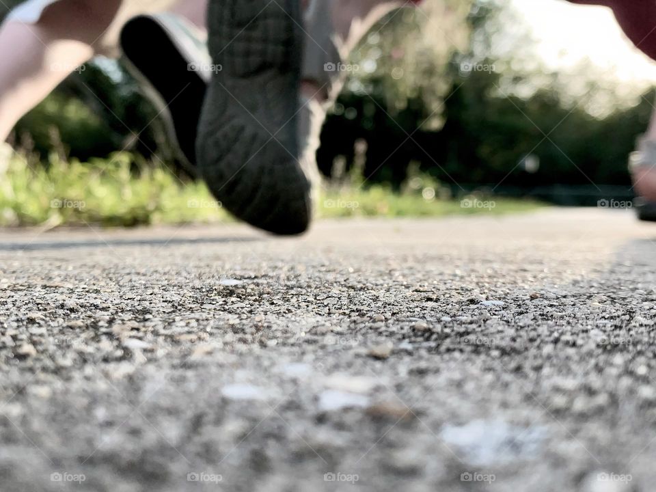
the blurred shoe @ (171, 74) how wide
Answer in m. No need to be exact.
0.1 m wide.

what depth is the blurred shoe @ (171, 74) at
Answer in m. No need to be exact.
It's roughly 1.4 m from the lens.

